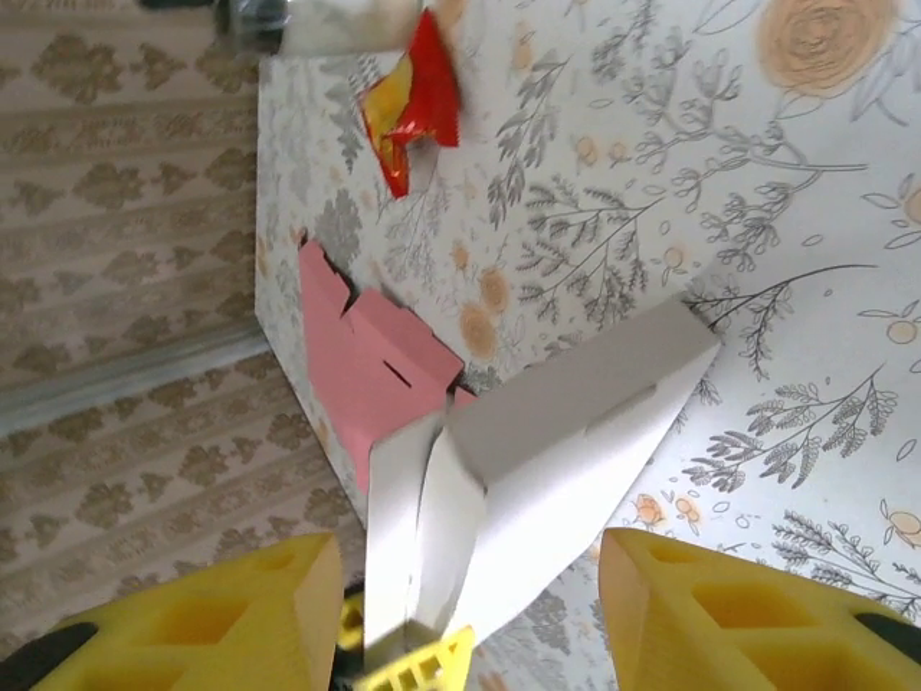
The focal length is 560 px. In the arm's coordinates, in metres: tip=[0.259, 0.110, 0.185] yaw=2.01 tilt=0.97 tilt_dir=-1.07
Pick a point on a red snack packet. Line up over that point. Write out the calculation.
Red snack packet: at (413, 104)
Spot straight below the gripper: (910, 303)
Error right in the image ≈ -0.243 m
Error up in the image ≈ 0.047 m
Image right, in the arm's axes = (cos(yaw), sin(yaw)) = (cos(2.01), sin(2.01)) = (-0.425, 0.905)
Image up, in the arm's axes = (-sin(yaw), cos(yaw)) = (-0.905, -0.425)
Move = error right * image right + error up * image up = -0.243 * (-0.425, 0.905) + 0.047 * (-0.905, -0.425) = (0.061, -0.240) m
Target = tip + move = (0.259, 0.110) + (0.061, -0.240) = (0.320, -0.130) m
Length of the move = sqrt(0.061^2 + (-0.240)^2) = 0.248 m
Lined up before the move (within 0.02 m)? 0.248 >= 0.02, so no
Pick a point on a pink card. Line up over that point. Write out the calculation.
Pink card: at (382, 373)
Spot straight below the gripper: (910, 303)
Error right in the image ≈ -0.344 m
Error up in the image ≈ -0.182 m
Image right, in the arm's axes = (cos(yaw), sin(yaw)) = (cos(2.01), sin(2.01)) = (-0.425, 0.905)
Image up, in the arm's axes = (-sin(yaw), cos(yaw)) = (-0.905, -0.425)
Move = error right * image right + error up * image up = -0.344 * (-0.425, 0.905) + (-0.182) * (-0.905, -0.425) = (0.311, -0.234) m
Target = tip + move = (0.259, 0.110) + (0.311, -0.234) = (0.570, -0.124) m
Length of the move = sqrt(0.311^2 + (-0.234)^2) = 0.389 m
Lined up before the move (within 0.02 m)? 0.389 >= 0.02, so no
